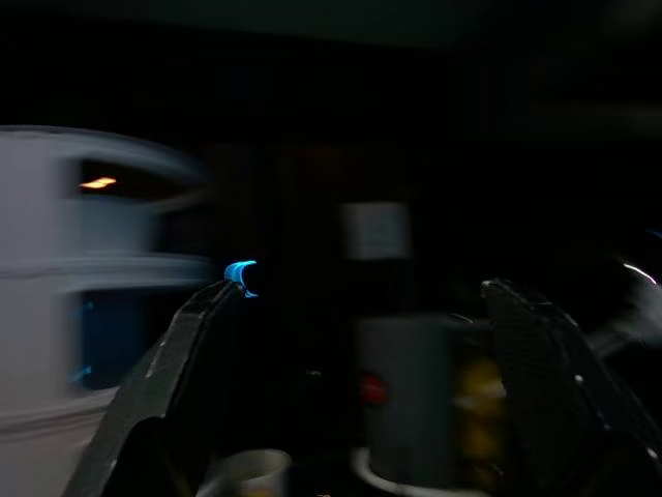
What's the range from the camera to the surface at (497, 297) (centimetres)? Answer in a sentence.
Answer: The surface at (497, 297) sits 10.1 cm from the camera.
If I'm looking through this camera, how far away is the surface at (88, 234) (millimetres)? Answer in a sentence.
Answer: From the viewpoint of this photo, the surface at (88, 234) is 333 mm away.
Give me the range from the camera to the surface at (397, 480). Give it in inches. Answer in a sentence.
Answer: From the lens, the surface at (397, 480) is about 18.8 in away.
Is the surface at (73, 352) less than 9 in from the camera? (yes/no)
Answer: No
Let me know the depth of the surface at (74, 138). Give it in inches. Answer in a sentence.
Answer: From where the picture was taken, the surface at (74, 138) is about 13.1 in away.
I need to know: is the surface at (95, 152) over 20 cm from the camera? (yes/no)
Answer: Yes
